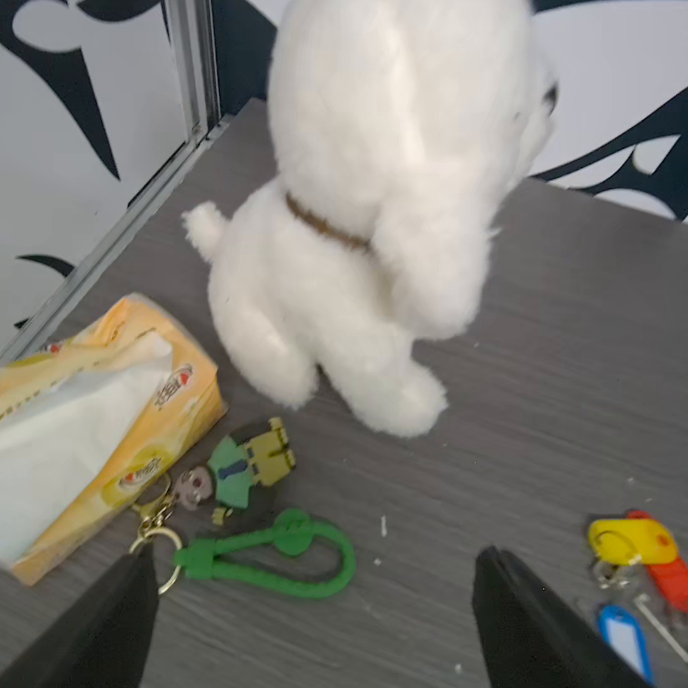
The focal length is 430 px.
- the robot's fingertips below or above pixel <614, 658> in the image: Above
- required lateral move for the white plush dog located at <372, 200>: Right
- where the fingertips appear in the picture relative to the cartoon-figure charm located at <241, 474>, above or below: Below
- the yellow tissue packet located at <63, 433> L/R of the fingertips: Left
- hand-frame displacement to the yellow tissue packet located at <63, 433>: Left by 11.8 cm, down by 4.5 cm and forward by 10.4 cm
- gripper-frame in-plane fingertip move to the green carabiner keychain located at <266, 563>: Left by 2.0 cm and down by 11.4 cm
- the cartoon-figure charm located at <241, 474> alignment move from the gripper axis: Left by 3.4 cm and down by 7.9 cm
